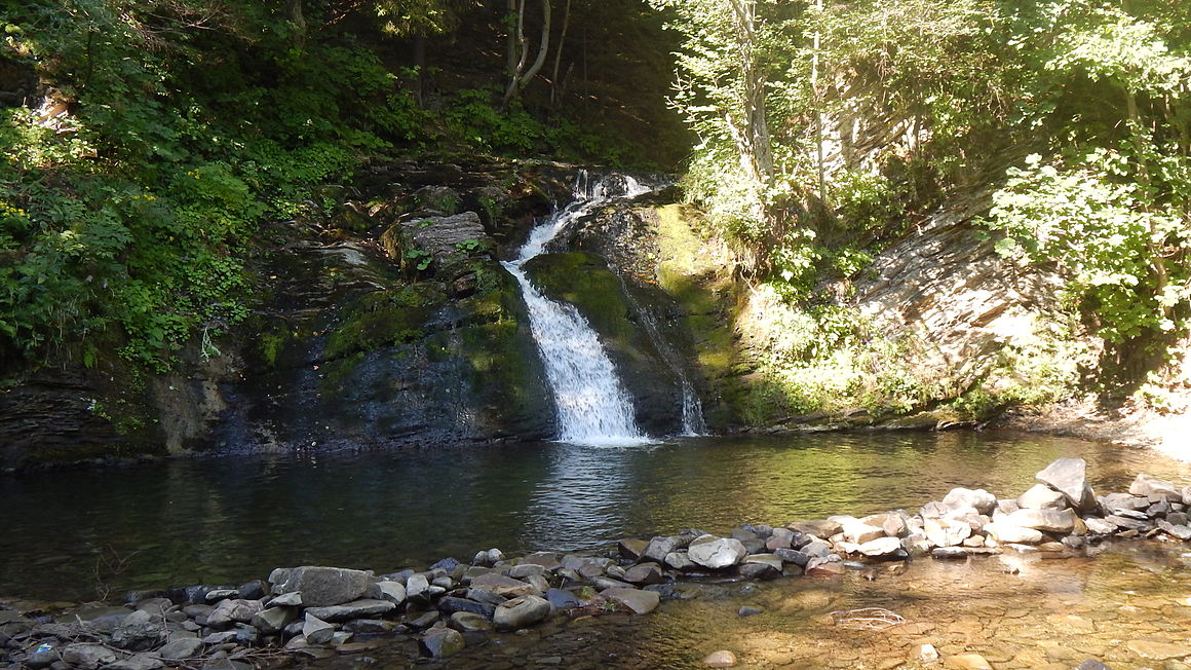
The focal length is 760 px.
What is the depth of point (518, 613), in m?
5.012
